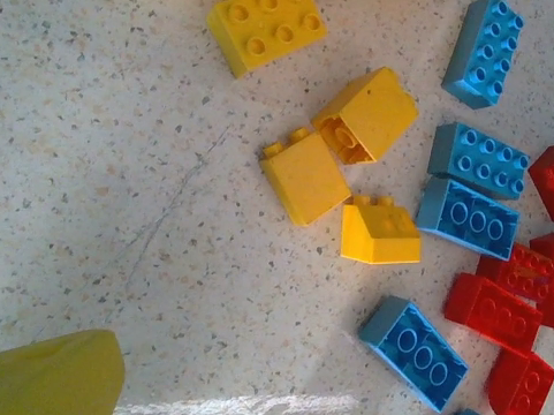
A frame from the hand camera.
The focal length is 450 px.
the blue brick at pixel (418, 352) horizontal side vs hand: right
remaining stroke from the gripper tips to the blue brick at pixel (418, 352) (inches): 4.7
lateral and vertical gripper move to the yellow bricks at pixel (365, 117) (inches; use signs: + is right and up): (0.4, 0.2)
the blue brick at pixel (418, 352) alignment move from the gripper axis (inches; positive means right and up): (1.7, -4.9)
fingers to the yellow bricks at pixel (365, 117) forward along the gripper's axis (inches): 5.7
